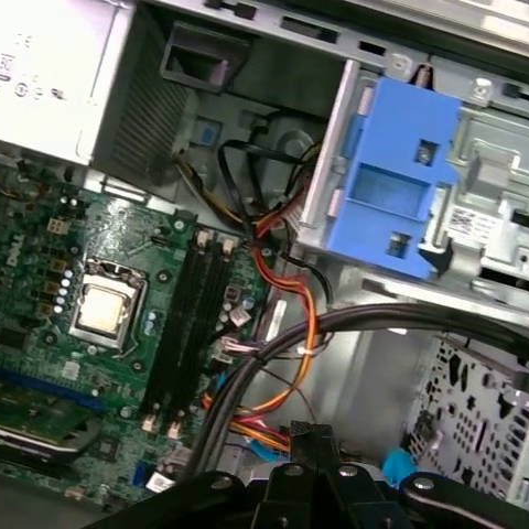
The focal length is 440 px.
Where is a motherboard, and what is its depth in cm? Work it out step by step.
Position in the image: (79, 363)
Edge pixels: (45, 487), (132, 203)
Span in the image = sqrt((132 - 45)^2 + (487 - 203)^2) = 297 px
True span ≈ 24.4 cm
Depth = focal length * true span / span in the image = 440 * 24.4 / 297 = 36.1 cm
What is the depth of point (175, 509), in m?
0.096
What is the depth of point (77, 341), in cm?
35.1
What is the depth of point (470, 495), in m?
0.101
